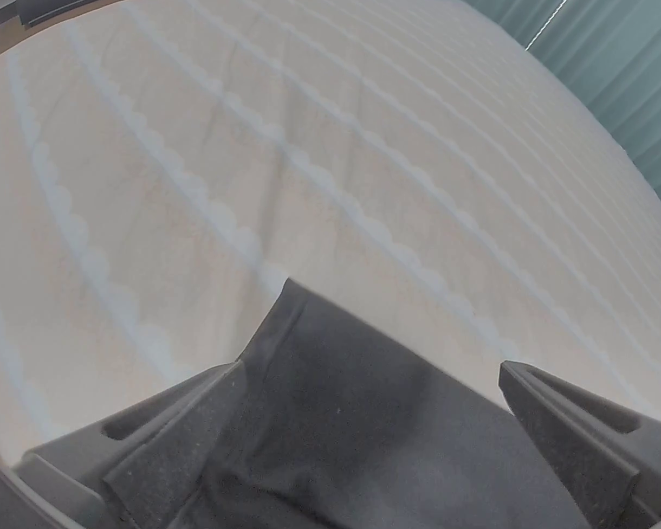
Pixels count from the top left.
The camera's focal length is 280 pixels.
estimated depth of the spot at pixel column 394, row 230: 210 millimeters
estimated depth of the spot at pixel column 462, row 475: 144 millimeters
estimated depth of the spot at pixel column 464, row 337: 191 millimeters
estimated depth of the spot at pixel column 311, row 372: 152 millimeters
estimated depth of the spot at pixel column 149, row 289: 151 millimeters
